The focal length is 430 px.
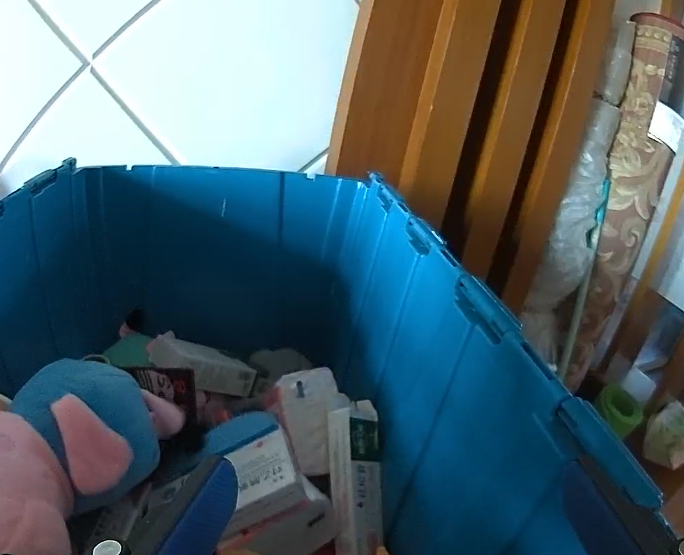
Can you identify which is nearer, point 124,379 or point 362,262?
point 124,379

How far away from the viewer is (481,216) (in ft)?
2.519

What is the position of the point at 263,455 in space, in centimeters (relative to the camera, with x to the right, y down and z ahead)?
(-5.7, 11.9, 27.3)

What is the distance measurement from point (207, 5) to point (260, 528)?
2.341ft

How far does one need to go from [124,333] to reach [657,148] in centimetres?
110.4

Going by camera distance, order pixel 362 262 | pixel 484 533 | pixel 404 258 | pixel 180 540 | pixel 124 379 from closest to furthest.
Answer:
pixel 180 540
pixel 484 533
pixel 124 379
pixel 404 258
pixel 362 262

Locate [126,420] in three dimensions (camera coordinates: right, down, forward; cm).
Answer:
(-13.2, 7.9, 22.5)

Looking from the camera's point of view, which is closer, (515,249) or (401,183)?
(401,183)

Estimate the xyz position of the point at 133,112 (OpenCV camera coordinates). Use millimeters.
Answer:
(-348, -279, 617)

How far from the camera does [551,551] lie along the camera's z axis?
13.2 centimetres

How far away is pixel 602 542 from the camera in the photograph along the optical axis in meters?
0.067

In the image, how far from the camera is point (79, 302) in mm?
455

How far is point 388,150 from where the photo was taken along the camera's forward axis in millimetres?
691

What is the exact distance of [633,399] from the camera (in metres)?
1.002

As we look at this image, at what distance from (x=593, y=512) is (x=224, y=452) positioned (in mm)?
273

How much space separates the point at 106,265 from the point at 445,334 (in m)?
0.452

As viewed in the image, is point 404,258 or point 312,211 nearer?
point 404,258

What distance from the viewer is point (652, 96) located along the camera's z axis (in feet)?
2.404

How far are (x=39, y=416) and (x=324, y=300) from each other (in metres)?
0.412

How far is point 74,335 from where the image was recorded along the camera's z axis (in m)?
0.437

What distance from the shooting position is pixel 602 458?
0.428 feet

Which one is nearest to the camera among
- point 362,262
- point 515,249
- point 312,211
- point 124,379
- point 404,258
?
point 124,379

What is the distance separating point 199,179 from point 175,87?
25.9 cm
